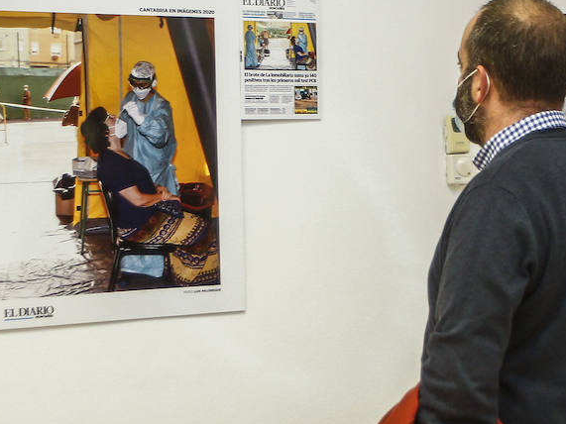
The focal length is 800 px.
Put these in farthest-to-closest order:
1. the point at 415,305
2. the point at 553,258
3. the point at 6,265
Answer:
the point at 415,305 > the point at 6,265 > the point at 553,258

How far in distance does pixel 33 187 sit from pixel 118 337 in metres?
0.36

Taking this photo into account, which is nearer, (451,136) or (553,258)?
(553,258)

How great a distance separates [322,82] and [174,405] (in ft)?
2.63

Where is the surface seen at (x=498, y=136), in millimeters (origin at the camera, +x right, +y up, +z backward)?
(343, 121, -1246)

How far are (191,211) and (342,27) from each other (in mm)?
566

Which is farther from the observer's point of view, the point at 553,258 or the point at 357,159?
the point at 357,159

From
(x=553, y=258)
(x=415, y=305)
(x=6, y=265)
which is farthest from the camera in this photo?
(x=415, y=305)

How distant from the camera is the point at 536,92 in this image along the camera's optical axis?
1.23m

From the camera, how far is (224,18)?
178 cm

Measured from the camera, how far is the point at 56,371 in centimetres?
168

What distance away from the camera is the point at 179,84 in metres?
1.75

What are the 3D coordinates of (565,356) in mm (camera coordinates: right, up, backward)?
(415, -211, -1130)

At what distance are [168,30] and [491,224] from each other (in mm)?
930

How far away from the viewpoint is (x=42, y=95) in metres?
1.68

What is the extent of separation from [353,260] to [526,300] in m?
0.78

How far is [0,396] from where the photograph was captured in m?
1.64

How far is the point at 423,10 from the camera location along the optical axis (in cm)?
196

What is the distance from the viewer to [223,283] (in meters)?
1.78

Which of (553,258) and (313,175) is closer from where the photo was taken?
(553,258)

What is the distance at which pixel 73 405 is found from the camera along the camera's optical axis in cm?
168

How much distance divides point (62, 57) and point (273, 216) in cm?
56

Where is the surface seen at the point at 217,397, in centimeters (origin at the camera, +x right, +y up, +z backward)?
(-14, -41, -177)
